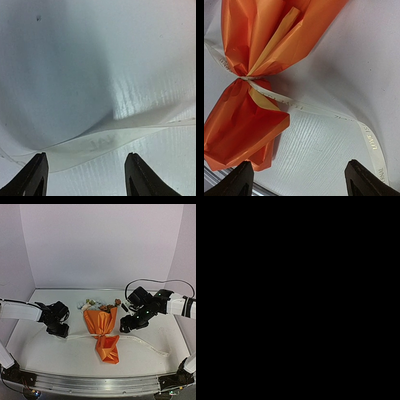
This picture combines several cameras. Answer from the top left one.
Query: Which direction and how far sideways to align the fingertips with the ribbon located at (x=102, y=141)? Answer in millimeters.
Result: right 11 mm
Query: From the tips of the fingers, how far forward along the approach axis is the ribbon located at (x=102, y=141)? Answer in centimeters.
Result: 2.8 cm
